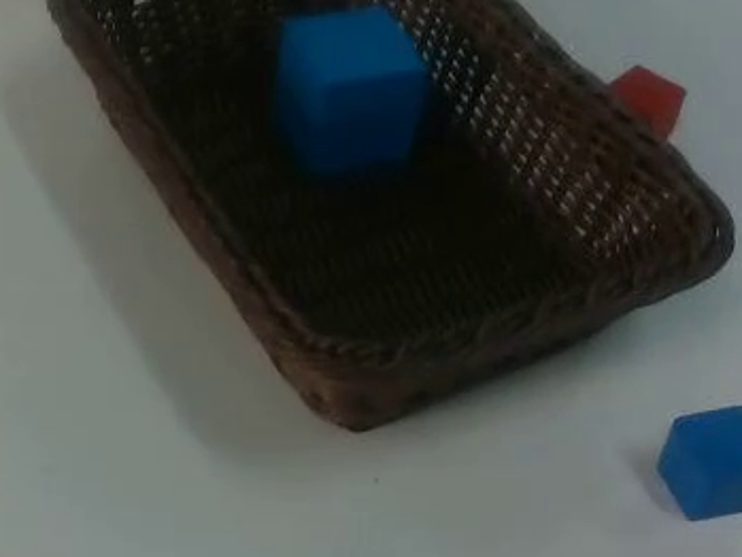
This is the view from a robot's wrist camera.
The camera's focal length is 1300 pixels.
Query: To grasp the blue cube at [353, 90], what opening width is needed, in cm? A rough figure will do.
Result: 7
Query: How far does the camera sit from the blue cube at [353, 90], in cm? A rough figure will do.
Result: 56
